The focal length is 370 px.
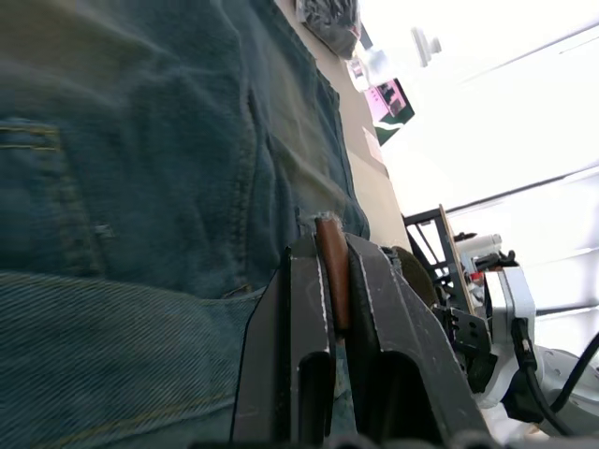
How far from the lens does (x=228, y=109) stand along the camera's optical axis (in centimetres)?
20.2

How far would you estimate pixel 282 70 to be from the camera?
1.142ft

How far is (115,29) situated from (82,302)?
117mm

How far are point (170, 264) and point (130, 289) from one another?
28mm

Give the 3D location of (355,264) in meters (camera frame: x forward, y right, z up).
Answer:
(0.077, 0.012, -0.009)

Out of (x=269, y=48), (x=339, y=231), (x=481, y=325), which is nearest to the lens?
(x=339, y=231)

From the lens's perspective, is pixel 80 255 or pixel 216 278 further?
pixel 216 278

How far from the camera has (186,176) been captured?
168 mm

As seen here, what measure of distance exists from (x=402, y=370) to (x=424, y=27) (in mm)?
676

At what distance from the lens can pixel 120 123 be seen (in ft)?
0.474

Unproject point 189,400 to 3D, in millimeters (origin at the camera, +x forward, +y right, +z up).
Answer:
(120, -35, -59)

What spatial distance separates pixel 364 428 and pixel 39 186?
11.3 cm

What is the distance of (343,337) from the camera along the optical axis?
73mm

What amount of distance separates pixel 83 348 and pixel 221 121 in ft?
0.421

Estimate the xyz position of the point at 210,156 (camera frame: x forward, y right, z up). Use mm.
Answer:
(182, -42, 31)

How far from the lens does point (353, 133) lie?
21.32 inches

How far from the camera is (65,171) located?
12.2 centimetres

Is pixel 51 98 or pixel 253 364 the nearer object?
pixel 253 364

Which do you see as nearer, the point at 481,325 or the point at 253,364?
the point at 253,364

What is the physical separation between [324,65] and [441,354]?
511 millimetres

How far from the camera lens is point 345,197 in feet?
1.262

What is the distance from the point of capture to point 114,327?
111 mm

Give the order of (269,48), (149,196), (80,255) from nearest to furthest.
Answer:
(80,255) < (149,196) < (269,48)
